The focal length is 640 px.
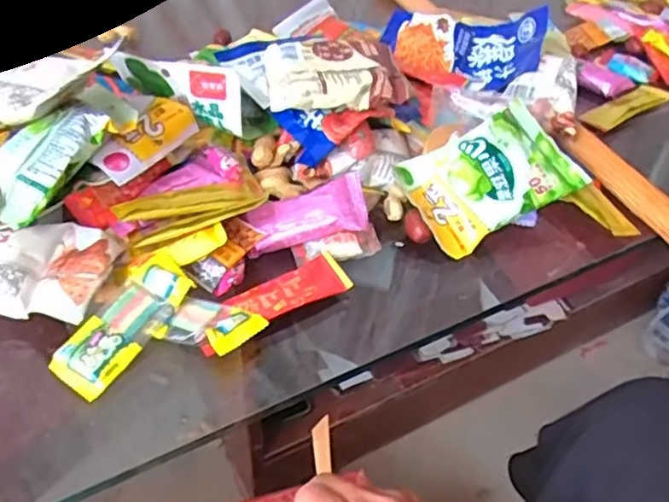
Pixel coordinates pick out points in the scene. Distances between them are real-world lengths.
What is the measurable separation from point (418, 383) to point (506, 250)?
0.222 metres

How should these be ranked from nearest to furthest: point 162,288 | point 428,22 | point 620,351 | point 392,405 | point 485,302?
1. point 162,288
2. point 428,22
3. point 392,405
4. point 485,302
5. point 620,351

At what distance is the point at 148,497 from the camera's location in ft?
2.639

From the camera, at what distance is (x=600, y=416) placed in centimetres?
42.0

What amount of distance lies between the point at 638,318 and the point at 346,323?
893 mm

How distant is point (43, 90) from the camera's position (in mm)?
442

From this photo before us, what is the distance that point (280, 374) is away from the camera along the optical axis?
1.641 meters

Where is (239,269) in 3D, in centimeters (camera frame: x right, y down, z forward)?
(-6.5, 1.3, 43.4)

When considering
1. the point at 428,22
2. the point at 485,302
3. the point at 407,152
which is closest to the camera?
the point at 407,152

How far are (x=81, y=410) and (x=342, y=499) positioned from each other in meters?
0.554

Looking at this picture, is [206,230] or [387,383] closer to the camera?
[206,230]

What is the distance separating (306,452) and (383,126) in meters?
0.433

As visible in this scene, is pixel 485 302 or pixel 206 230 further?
pixel 485 302

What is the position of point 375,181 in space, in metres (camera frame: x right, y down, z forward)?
(0.033, -0.056, 0.508)

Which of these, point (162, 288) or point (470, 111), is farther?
point (470, 111)

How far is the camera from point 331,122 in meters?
0.488

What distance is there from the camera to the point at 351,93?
480mm

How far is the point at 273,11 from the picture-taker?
3.410 feet

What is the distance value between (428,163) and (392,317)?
132.5cm

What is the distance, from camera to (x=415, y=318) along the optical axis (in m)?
1.783

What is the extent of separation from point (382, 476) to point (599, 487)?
0.525 m

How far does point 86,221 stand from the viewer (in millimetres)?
437

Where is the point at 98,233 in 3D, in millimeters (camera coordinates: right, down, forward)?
(-160, -12, 432)
